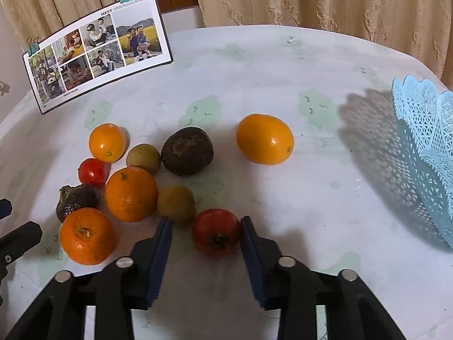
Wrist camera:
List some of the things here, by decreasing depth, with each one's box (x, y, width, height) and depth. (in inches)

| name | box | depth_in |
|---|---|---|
| yellow-orange lemon | [89, 123, 37, 40] | 7.0 |
| small red tomato | [78, 158, 32, 29] | 6.6 |
| brown kiwi-like fruit | [126, 143, 35, 32] | 6.4 |
| brown kiwi-like fruit | [161, 127, 53, 49] | 6.1 |
| yellow-orange lemon | [236, 114, 58, 51] | 5.5 |
| dark brown avocado | [56, 184, 44, 38] | 5.3 |
| brown kiwi-like fruit | [157, 186, 39, 40] | 5.0 |
| small red tomato | [192, 208, 49, 47] | 4.3 |

